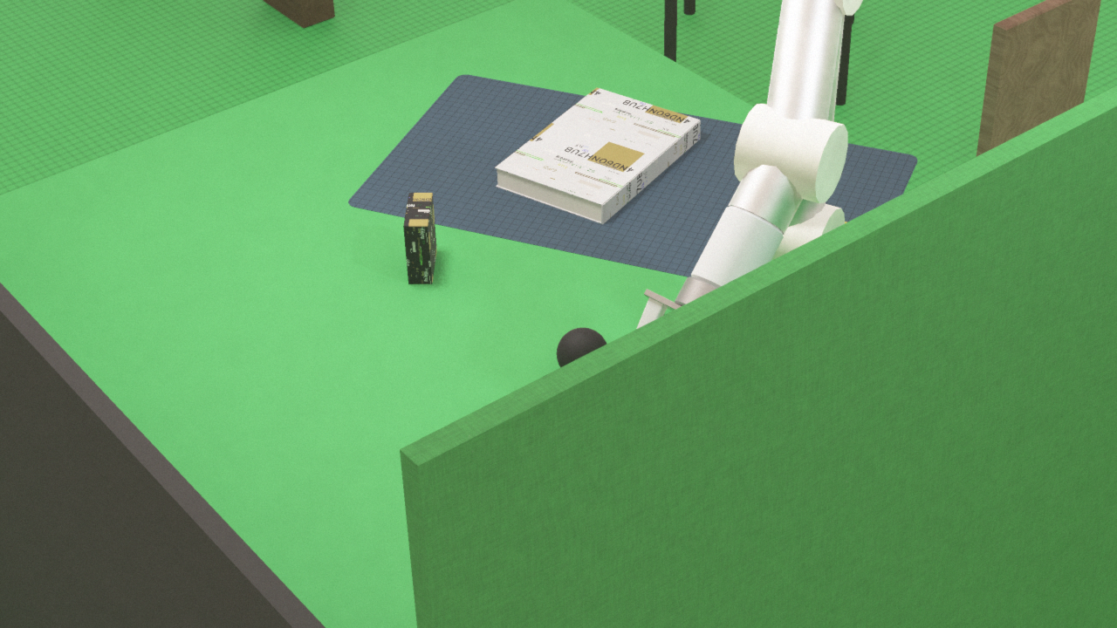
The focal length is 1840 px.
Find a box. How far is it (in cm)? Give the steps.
Pixel: (420, 238)
Edge pixels: (416, 193), (423, 283)
Span in pixels = sqrt((423 - 416)^2 + (283 - 193)^2) = 90 px
Real span: about 10.5 cm
Distance from the camera = focal length * real span / span in pixels = 1840 * 10.5 / 90 = 214.7 cm
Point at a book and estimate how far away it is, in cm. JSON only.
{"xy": [598, 154], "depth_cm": 230.9}
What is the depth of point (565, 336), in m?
1.978
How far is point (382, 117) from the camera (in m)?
2.451
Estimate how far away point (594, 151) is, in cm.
231.6
